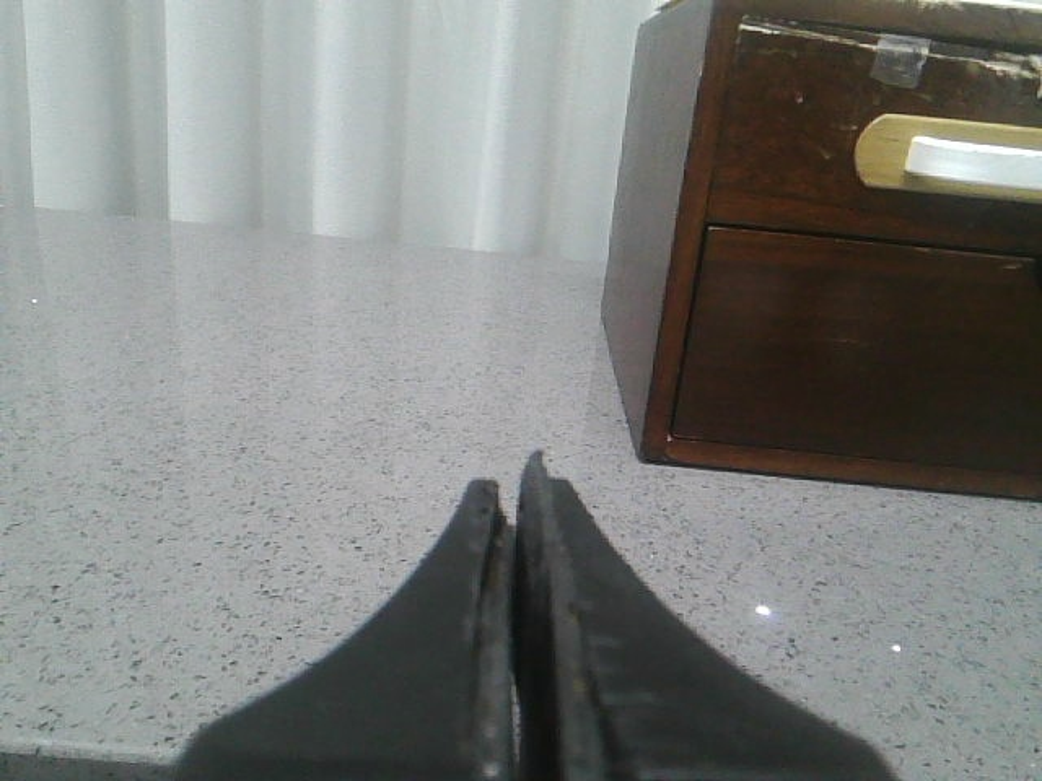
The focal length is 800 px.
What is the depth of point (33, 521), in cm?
28.9
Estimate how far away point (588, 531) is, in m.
0.102
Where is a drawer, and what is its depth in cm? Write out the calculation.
Pixel: (834, 345)
Opposite edges: (856, 456), (877, 242)
Size in the image = sqrt((877 - 856)^2 + (456 - 242)^2) = 215 px
Real size ≈ 10.0 cm
Distance = focal length * real size / size in the image = 800 * 10.0 / 215 = 37.2 cm
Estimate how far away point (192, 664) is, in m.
0.230
